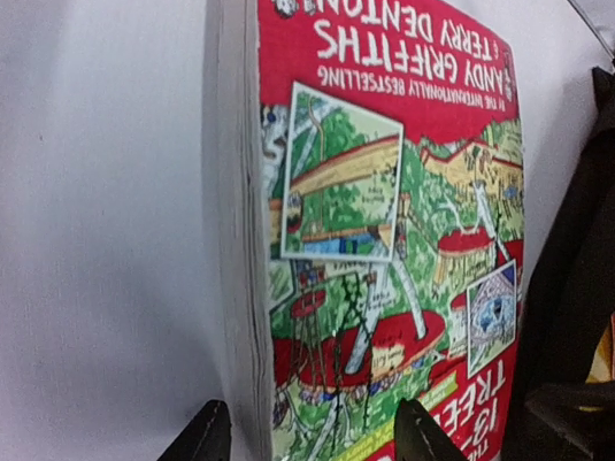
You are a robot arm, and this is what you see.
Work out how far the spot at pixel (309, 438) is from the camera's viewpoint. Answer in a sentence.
From the viewpoint of this photo, the spot at pixel (309, 438) is 9.0 cm away.
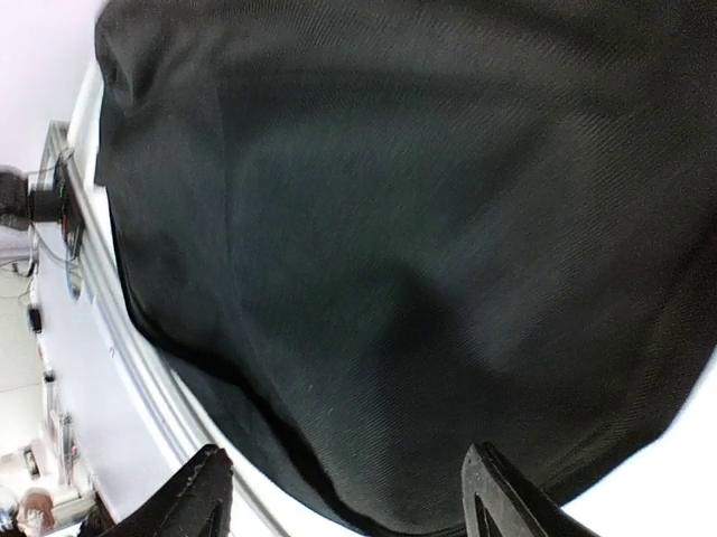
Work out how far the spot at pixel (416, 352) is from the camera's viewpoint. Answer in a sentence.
From the viewpoint of this photo, the spot at pixel (416, 352) is 15.1 cm away.
